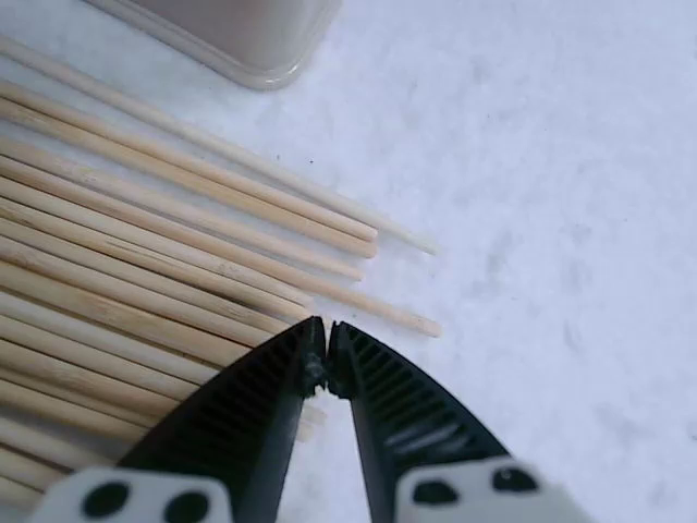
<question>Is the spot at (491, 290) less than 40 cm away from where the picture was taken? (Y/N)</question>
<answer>Y</answer>
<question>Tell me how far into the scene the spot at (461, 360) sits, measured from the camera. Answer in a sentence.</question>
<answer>The spot at (461, 360) is at a depth of 18.2 cm.</answer>
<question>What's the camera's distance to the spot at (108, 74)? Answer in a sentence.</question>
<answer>In this image, the depth of the spot at (108, 74) is roughly 17.2 cm.</answer>
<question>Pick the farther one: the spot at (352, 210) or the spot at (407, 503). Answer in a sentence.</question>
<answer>Between the spot at (352, 210) and the spot at (407, 503), the more distant from the lens is the spot at (352, 210).</answer>
